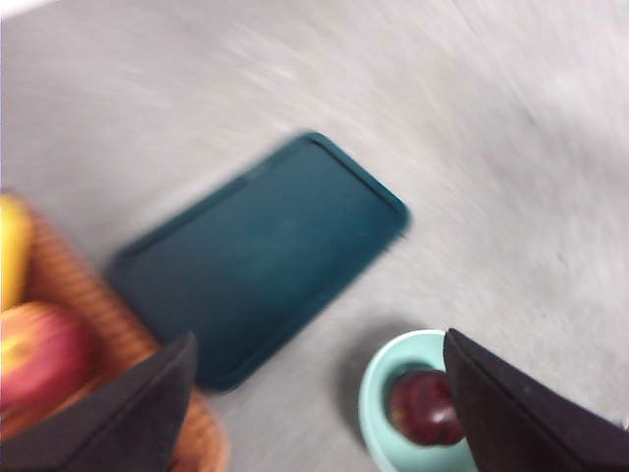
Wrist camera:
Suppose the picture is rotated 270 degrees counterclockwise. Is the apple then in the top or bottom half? top
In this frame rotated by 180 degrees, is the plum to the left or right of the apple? left
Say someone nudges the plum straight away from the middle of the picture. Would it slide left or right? right
